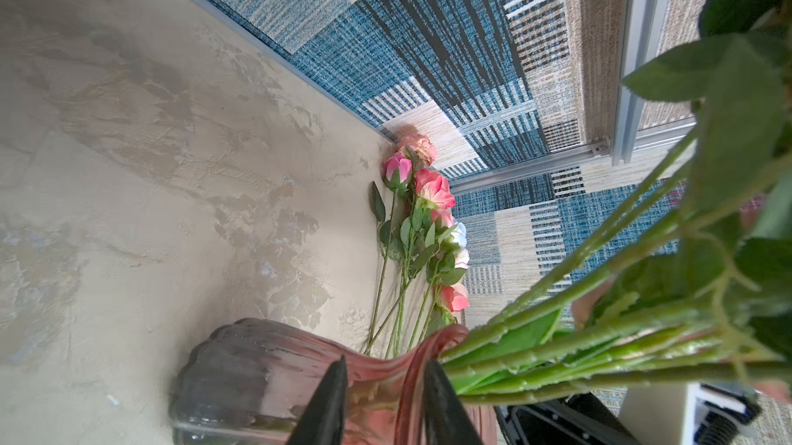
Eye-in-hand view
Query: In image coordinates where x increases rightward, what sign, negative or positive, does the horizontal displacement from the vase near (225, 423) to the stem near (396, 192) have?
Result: Positive
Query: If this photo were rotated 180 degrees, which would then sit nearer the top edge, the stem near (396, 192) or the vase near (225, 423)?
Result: The vase
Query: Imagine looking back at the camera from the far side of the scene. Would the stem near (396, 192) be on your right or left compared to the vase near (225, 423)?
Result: Left
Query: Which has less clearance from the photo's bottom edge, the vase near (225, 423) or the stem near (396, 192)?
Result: The vase
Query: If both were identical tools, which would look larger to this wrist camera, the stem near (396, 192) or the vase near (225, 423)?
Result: The vase
